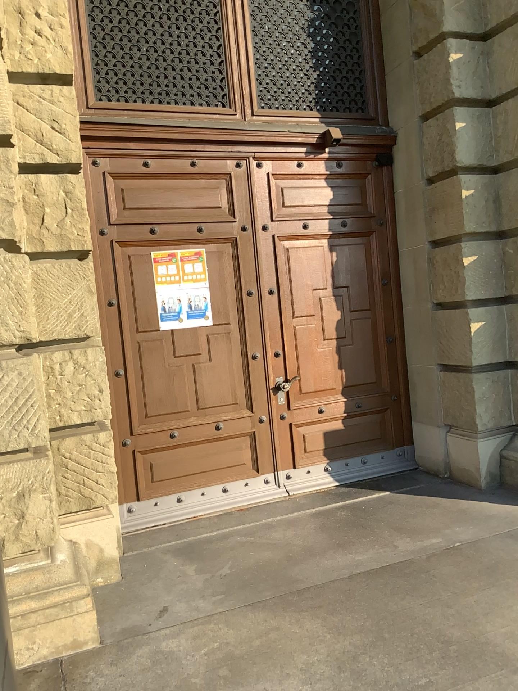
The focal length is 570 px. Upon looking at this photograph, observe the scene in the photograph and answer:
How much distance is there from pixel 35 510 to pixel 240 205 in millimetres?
2753

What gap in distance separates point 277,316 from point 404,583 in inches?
90.6

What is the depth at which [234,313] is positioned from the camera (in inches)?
182

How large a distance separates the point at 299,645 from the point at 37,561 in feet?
4.36

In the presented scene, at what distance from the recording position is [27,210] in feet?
9.72

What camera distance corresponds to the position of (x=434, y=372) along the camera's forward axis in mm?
4816

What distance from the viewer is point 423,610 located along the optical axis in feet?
9.27

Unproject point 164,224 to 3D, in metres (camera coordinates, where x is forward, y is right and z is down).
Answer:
(4.38, -0.71, -0.87)

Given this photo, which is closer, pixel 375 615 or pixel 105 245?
pixel 375 615

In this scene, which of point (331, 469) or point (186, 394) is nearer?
point (186, 394)

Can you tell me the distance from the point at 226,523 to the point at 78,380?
156 cm

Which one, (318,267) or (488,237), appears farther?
(318,267)

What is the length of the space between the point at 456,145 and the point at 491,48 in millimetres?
742

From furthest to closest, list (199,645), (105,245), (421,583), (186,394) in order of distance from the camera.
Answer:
(186,394) > (105,245) > (421,583) > (199,645)

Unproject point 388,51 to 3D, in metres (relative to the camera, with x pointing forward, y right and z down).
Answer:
(4.95, 1.13, -2.47)

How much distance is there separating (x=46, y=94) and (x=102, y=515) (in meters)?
2.45

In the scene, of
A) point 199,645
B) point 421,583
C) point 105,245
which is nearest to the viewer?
point 199,645

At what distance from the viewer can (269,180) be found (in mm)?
4633

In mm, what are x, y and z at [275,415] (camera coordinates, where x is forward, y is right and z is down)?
(4742, 144, 643)

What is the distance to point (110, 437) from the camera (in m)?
3.52

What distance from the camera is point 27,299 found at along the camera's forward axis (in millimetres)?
2816

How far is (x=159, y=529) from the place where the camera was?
405cm

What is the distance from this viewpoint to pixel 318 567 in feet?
11.1
